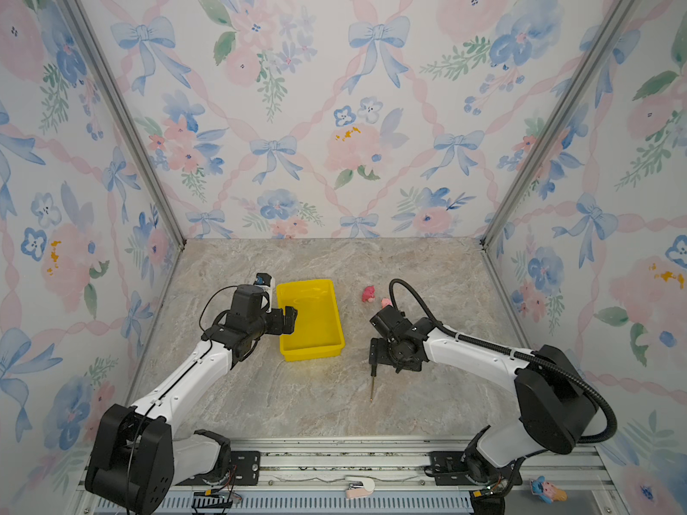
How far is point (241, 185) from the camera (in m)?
1.073
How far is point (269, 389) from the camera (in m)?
0.877
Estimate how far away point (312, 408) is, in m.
0.848
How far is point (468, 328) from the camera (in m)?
0.993
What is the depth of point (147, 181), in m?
1.017
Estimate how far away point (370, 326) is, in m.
1.001
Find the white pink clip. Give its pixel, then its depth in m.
(359, 486), 0.717 m
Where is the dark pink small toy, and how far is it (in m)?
(369, 295), 1.030 m
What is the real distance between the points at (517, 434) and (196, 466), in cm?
56.4
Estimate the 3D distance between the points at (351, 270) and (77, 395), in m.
0.836
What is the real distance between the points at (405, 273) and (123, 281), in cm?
89.1
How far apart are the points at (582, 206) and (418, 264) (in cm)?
47.7
